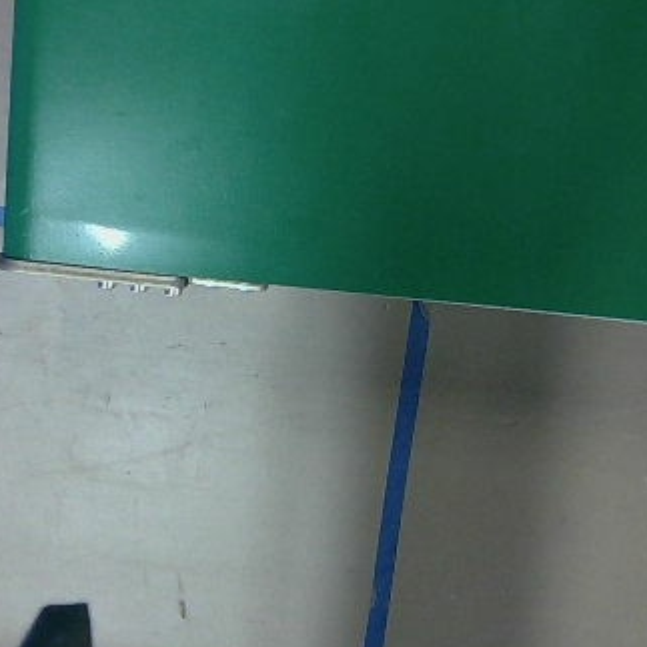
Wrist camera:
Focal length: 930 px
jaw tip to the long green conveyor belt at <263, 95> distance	260 mm
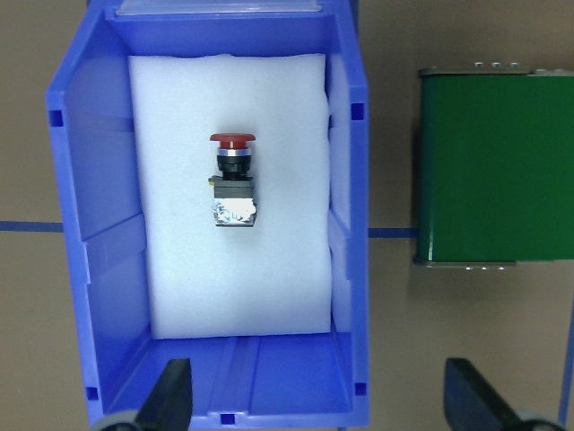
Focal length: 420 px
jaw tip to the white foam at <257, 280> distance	232 mm
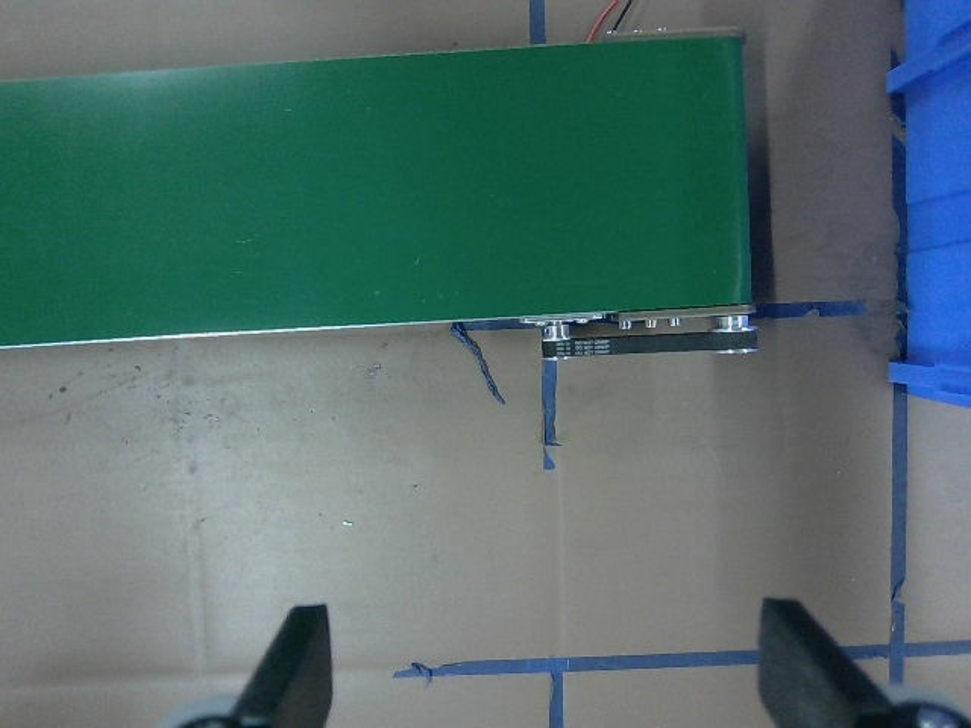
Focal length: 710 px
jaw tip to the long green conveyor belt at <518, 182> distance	287 mm
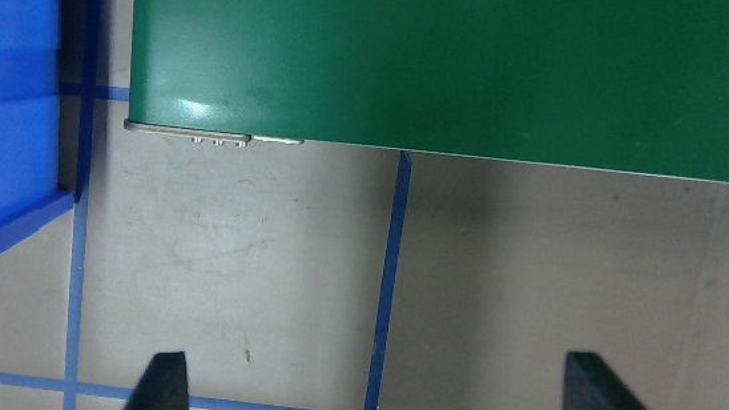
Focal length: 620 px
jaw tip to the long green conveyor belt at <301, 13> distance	261 mm
